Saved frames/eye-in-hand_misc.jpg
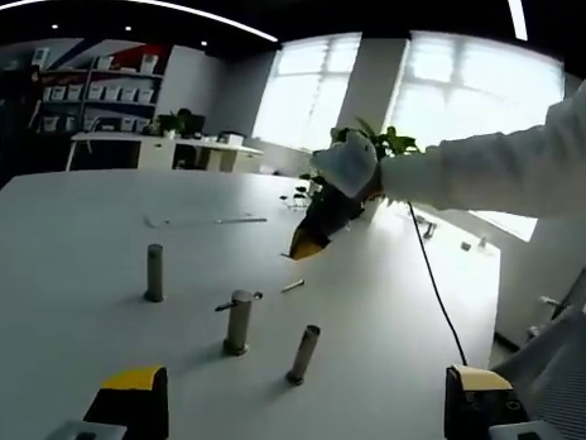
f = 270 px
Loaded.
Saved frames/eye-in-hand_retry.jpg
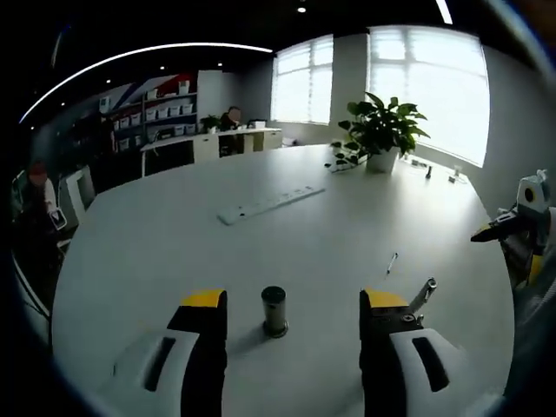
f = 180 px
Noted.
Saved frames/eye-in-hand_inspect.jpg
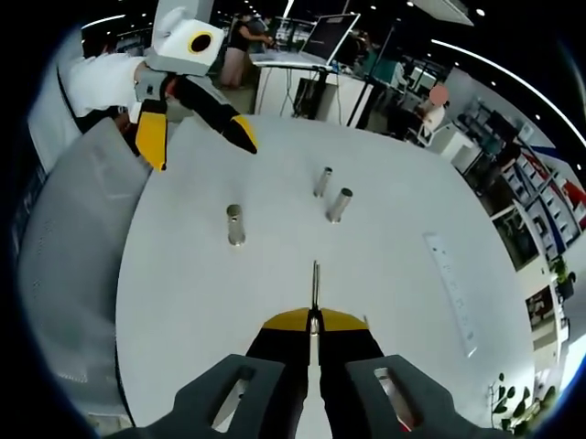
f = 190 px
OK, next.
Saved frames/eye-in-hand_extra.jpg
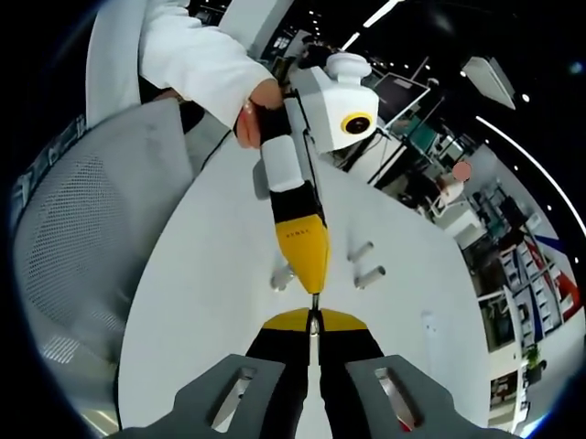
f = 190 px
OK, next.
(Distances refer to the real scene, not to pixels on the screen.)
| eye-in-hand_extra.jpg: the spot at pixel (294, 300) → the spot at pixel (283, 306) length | 2.3 cm. |
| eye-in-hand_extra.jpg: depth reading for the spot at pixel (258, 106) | 14.0 cm. |
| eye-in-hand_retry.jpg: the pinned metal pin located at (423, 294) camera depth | 13.9 cm. |
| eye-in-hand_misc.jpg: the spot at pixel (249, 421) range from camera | 16.5 cm. |
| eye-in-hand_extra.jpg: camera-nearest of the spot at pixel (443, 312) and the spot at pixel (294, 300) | The spot at pixel (294, 300). |
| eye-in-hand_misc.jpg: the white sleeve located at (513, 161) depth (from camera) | 22.7 cm. |
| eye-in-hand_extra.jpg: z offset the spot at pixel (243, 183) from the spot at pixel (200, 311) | 17.2 cm. |
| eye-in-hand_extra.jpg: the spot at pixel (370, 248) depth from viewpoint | 34.4 cm. |
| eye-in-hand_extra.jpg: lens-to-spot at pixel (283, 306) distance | 26.4 cm. |
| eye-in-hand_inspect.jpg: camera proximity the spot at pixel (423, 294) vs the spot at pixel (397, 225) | The spot at pixel (423, 294). |
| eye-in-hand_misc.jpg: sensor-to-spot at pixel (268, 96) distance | 421.8 cm. |
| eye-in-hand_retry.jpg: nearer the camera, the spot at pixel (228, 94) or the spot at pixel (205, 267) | The spot at pixel (205, 267). |
